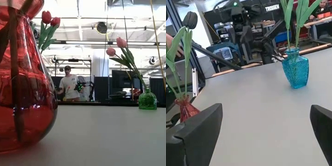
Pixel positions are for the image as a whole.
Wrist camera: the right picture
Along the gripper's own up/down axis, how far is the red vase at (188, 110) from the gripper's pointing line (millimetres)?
down: 165
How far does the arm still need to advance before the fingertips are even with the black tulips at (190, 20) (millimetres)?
331
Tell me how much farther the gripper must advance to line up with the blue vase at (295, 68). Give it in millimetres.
358
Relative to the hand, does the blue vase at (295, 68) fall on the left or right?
right
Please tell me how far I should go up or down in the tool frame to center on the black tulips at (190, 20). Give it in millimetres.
up: 76
